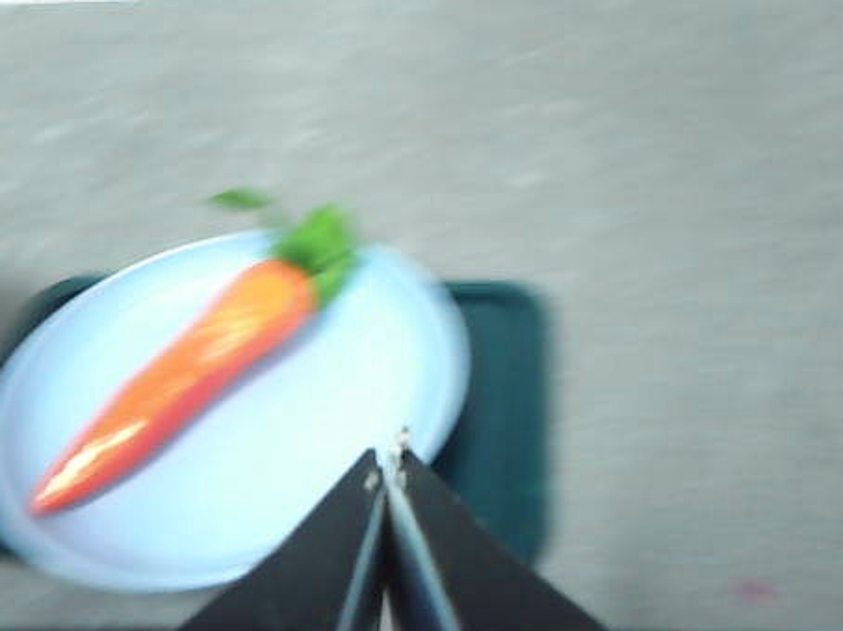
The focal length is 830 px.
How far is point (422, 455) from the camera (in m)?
0.317
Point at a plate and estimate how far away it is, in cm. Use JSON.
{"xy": [377, 366], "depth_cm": 38.0}
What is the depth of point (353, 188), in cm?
50.7
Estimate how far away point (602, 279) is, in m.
0.423
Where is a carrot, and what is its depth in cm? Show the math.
Position in the image: (279, 292)
Opposite edges: (53, 511), (346, 226)
Size in pixels = √((346 - 53)² + (511 - 226)²) = 409 px
Real size ≈ 17.8 cm
Depth = focal length × real size / size in pixels = 830 × 17.8 / 409 = 36.1 cm
